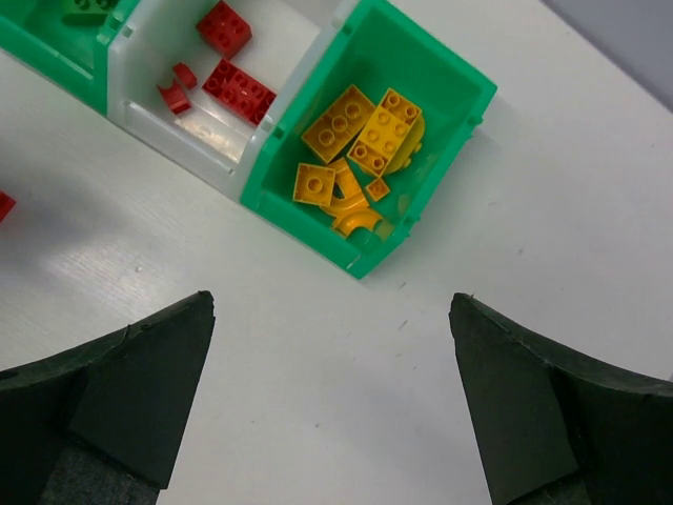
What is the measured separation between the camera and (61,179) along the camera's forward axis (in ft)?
1.143

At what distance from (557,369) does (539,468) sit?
0.065ft

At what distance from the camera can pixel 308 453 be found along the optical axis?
38.1 cm

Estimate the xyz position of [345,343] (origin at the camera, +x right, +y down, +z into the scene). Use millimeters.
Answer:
(0, 86, 381)

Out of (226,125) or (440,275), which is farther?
(440,275)

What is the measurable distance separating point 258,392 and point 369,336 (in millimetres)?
114

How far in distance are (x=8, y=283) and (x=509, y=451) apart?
41.0 centimetres

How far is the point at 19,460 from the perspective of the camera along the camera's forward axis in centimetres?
6.3

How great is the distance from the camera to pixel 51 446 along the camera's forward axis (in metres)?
0.069

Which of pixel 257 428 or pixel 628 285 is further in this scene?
pixel 628 285

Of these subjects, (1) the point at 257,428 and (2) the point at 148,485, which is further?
(1) the point at 257,428

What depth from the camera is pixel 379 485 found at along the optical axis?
39.0cm

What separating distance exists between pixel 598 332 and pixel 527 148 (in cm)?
19.7

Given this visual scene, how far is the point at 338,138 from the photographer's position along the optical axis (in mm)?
351

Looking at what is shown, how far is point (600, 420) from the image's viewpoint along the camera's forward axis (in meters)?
0.061

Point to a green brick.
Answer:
(89, 8)

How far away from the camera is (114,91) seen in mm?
300

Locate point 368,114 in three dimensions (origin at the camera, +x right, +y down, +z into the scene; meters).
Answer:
(0.020, -0.117, 0.353)
